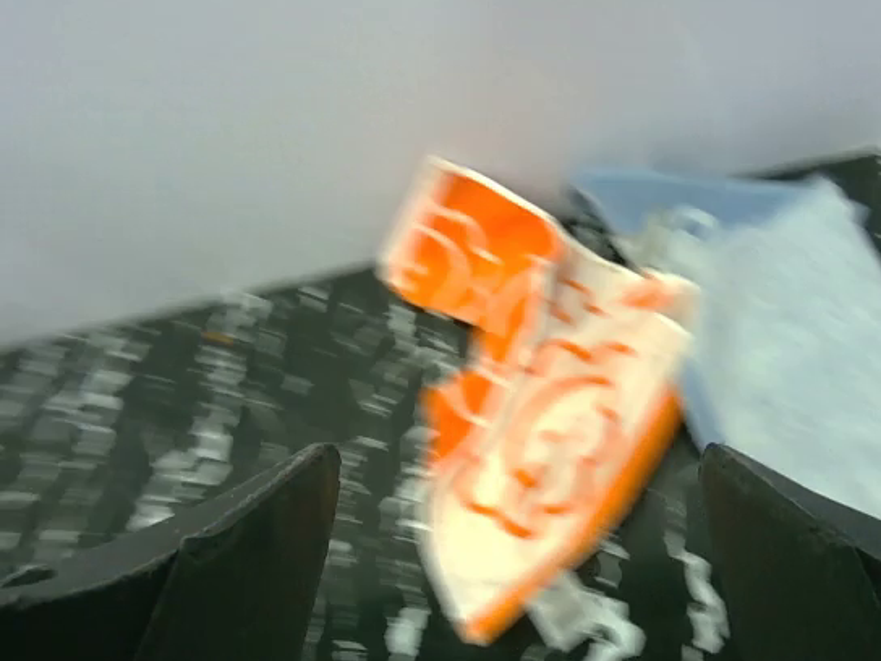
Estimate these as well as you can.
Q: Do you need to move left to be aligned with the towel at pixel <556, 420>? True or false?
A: false
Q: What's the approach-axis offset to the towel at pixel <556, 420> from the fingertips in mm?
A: 171 mm
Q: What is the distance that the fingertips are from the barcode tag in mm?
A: 247 mm
